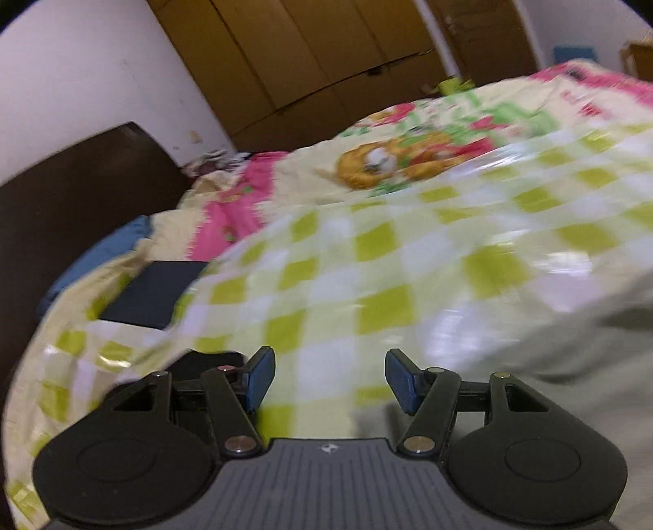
1. Please tell me the depth of the spot at (309,135) as seen from the camera.
199 cm
2. What's the z-distance of the green-checked sheet at (367,265) from the camera?
34 cm
3. distance from the spot at (476,67) to the spot at (69,288)?
298 cm
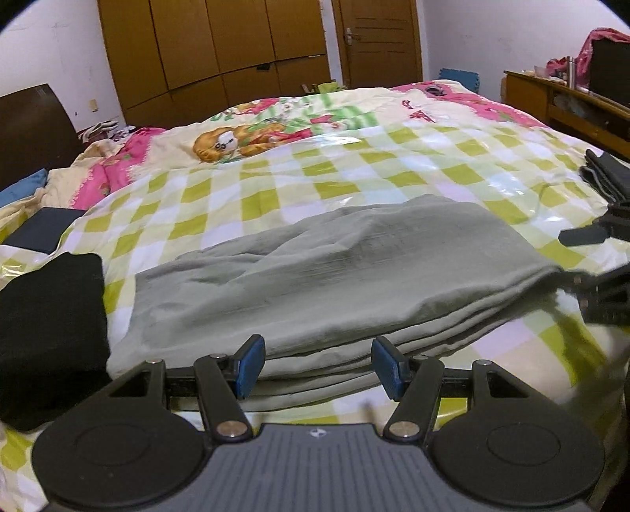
4. Please tell me the depth of the spot at (267,251) as seen from the camera.
28 cm
5. What's the z-distance of the spot at (537,165) from the camera?
43 cm
6. distance from the grey pants at (335,271) to the checked bedspread at (315,169)?
32 cm
